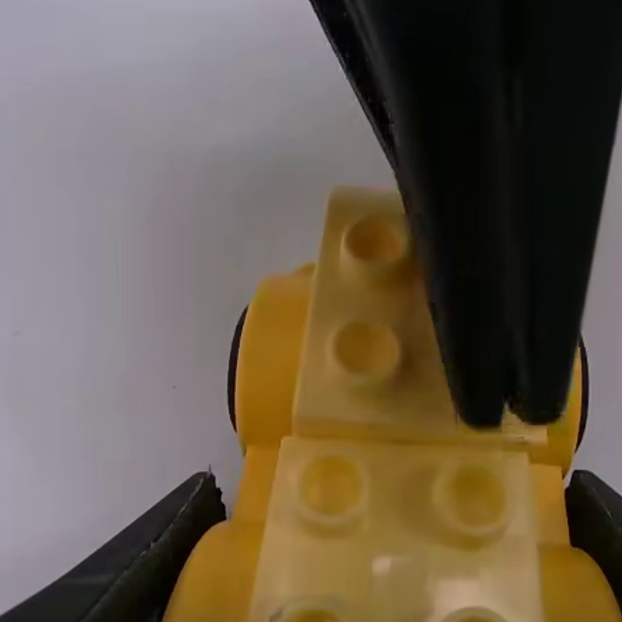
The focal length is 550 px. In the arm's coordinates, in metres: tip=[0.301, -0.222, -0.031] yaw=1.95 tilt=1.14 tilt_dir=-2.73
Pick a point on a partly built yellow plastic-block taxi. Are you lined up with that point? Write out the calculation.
Partly built yellow plastic-block taxi: at (403, 582)
Going straight down, the gripper lands at: (382, 505)
Offset right in the picture ≈ 0.004 m
Offset up in the picture ≈ -0.019 m
Picture right, in the arm's axes = (cos(yaw), sin(yaw)) = (cos(1.95), sin(1.95)) = (-0.370, 0.929)
Picture up, in the arm's axes = (-sin(yaw), cos(yaw)) = (-0.929, -0.370)
Move = offset right × picture right + offset up × picture up = 0.004 × (-0.370, 0.929) + (-0.019) × (-0.929, -0.370) = (0.016, 0.011) m
Target = tip + move = (0.301, -0.222) + (0.016, 0.011) = (0.317, -0.211) m
Distance to move = √(0.016² + 0.011²) = 0.019 m
Lined up (within 0.02 m)? 0.019 < 0.02, so yes
